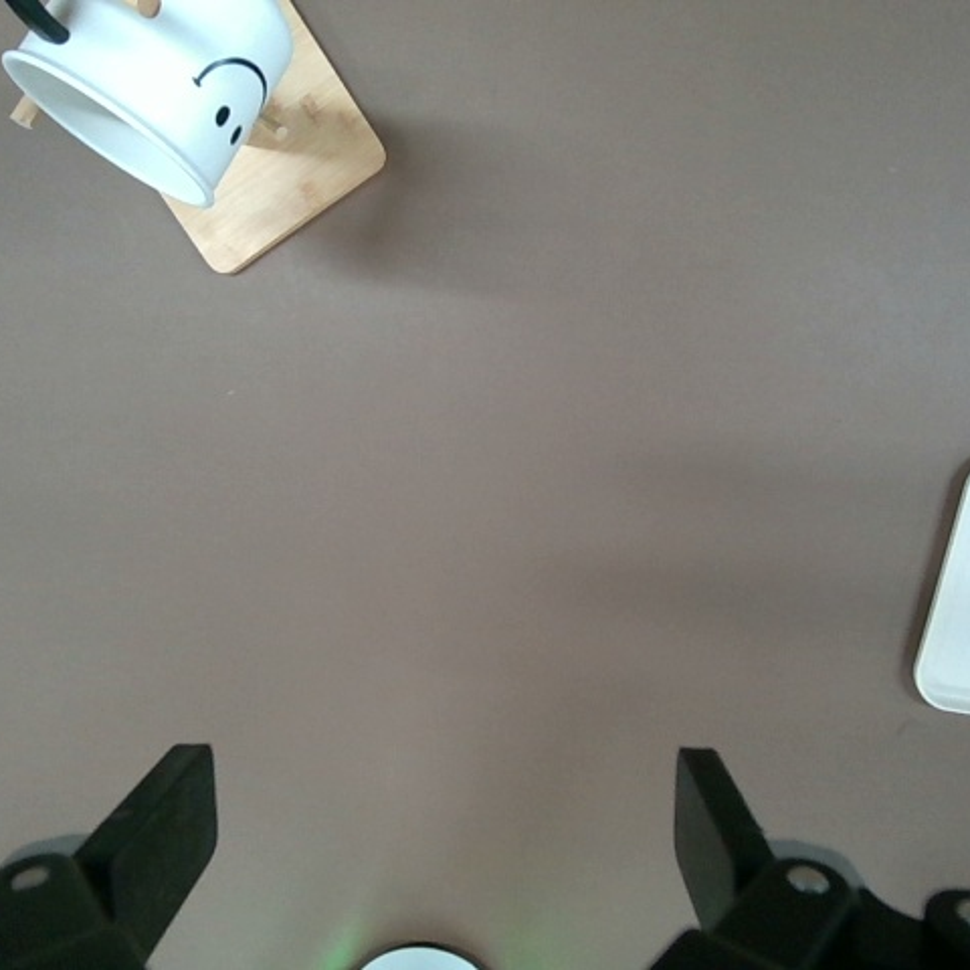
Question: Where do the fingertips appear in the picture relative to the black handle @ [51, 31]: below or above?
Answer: below

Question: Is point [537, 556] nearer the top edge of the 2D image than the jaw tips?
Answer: yes

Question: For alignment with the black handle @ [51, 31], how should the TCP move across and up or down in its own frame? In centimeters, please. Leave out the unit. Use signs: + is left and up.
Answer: 16.1, 22.7

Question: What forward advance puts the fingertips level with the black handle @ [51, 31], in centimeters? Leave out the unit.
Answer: 15.5

